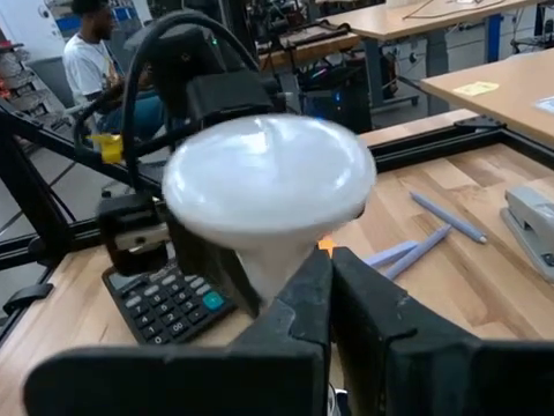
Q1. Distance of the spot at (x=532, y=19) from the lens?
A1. 333.7 cm.

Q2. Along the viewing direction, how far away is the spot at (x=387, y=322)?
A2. It's roughly 6.3 cm from the lens.

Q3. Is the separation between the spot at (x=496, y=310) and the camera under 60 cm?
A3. Yes

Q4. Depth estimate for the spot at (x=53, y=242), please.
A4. Depth: 59.4 cm.

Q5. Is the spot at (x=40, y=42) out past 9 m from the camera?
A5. No

